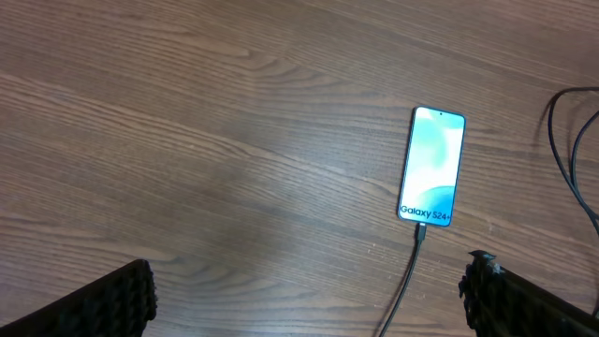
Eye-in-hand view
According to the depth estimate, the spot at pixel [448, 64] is 43 centimeters from the camera.
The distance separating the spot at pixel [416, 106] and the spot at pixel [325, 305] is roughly 30 centimeters.
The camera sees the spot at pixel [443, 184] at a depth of 41 centimeters.
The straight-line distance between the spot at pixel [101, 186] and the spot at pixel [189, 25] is 24 centimeters.
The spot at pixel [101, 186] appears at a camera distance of 38 centimeters.
